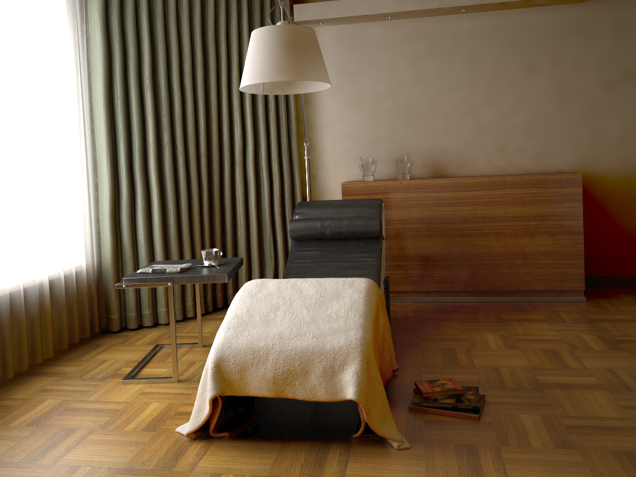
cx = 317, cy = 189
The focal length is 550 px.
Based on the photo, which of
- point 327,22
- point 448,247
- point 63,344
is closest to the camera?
point 63,344

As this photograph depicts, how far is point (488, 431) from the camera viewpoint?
6.74ft

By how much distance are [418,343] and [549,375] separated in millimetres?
749

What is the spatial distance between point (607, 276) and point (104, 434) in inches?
145

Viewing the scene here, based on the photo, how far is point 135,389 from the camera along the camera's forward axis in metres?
2.62

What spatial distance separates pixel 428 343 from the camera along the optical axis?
3093mm

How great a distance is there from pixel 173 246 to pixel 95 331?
0.71 meters

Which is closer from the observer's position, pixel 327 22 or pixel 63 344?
pixel 63 344

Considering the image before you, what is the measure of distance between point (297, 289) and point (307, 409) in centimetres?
50

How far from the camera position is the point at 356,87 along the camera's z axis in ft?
14.6

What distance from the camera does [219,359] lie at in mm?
2054

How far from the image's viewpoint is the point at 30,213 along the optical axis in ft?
9.52

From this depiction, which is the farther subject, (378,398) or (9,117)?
(9,117)

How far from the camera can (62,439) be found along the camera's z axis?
2144mm

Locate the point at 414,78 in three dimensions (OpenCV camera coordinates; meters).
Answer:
(0.77, -0.88, 4.37)

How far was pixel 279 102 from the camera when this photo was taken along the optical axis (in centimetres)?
426

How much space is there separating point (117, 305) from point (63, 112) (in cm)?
127

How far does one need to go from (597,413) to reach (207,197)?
107 inches

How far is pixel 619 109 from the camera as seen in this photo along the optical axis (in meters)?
4.12

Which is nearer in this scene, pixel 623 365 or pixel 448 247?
pixel 623 365

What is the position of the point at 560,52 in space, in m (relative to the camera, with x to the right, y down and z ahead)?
(1.85, -1.04, 4.18)

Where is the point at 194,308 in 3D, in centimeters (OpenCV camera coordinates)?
(-86, 83, 382)

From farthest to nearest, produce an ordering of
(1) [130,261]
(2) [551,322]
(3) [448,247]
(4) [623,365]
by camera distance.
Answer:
(3) [448,247] > (1) [130,261] > (2) [551,322] > (4) [623,365]
